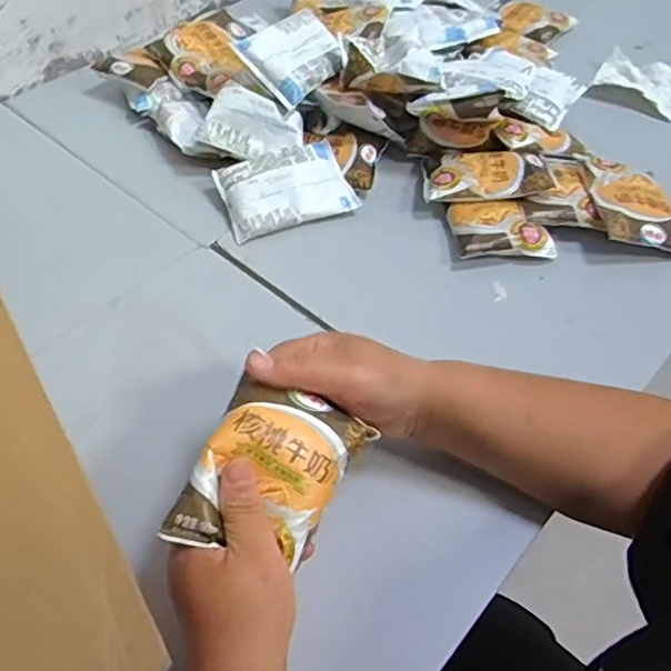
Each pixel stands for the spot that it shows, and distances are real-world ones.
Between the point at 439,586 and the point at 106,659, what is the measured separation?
0.229 m

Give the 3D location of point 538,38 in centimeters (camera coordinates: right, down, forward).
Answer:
(28.3, -41.5, 86.5)

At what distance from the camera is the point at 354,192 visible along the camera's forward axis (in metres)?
0.655

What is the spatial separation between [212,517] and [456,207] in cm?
41.4

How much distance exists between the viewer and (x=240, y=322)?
1.823 ft

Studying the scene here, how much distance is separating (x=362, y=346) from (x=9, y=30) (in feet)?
2.151

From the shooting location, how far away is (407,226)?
63.7cm

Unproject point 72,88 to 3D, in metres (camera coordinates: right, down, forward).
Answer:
(-0.344, -0.323, 0.810)

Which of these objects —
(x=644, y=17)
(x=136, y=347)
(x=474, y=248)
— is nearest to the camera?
(x=136, y=347)

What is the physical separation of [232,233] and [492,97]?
295 millimetres

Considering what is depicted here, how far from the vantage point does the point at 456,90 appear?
63.3cm

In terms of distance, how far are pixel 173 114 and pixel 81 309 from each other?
29.0 centimetres

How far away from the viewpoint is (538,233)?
1.956ft

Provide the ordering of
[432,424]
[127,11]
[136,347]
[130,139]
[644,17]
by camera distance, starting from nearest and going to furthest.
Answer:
[432,424]
[136,347]
[130,139]
[127,11]
[644,17]

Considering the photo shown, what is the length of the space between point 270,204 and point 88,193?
208mm

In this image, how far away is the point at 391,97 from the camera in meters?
0.686

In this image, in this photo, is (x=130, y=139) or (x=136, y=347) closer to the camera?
(x=136, y=347)

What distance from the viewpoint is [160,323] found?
54.9 cm

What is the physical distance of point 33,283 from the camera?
0.570 m

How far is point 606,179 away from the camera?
2.056 feet

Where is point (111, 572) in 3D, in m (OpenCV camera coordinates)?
(-0.109, 0.115, 0.300)

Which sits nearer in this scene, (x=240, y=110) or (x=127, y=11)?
(x=240, y=110)

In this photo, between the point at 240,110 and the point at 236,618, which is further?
the point at 240,110
